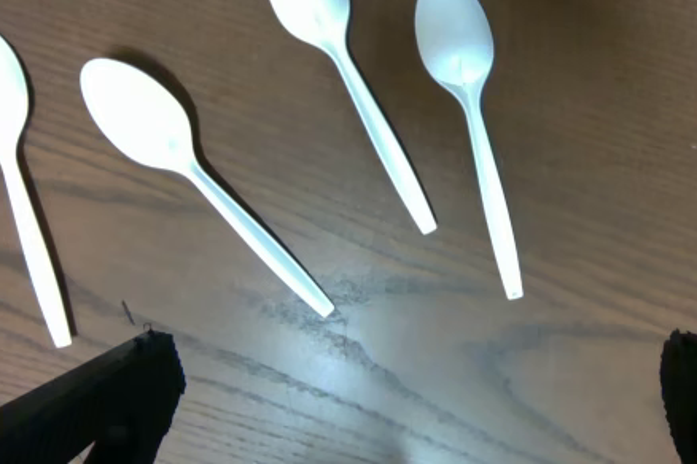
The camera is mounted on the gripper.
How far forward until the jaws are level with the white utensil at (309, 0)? about 198 millimeters
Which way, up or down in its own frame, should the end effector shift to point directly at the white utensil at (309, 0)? up
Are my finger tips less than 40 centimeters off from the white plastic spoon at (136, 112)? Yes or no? yes
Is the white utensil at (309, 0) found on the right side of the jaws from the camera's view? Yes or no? no
